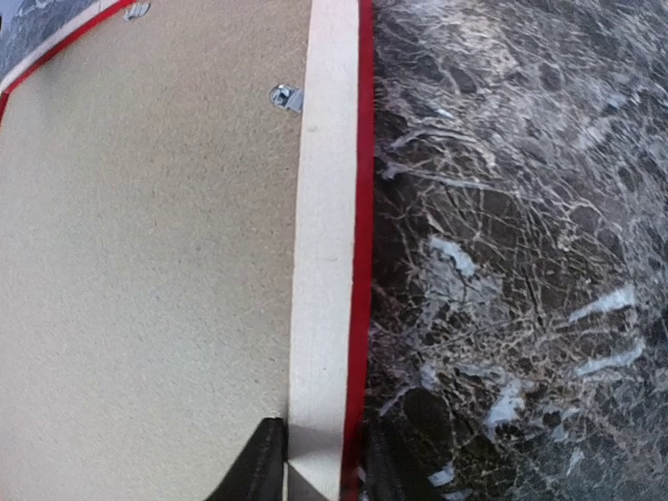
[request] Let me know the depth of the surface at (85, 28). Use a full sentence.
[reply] The surface at (85, 28) appears at a camera distance of 6.4 inches.
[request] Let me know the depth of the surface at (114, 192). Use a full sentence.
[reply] The surface at (114, 192) appears at a camera distance of 5.2 inches.
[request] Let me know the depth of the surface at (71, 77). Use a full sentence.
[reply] The surface at (71, 77) appears at a camera distance of 6.4 inches.
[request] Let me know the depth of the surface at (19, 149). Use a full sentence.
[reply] The surface at (19, 149) appears at a camera distance of 7.0 inches.
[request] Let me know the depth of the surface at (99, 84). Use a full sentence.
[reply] The surface at (99, 84) appears at a camera distance of 5.8 inches.
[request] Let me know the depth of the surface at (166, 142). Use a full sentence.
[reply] The surface at (166, 142) appears at a camera distance of 4.9 inches.
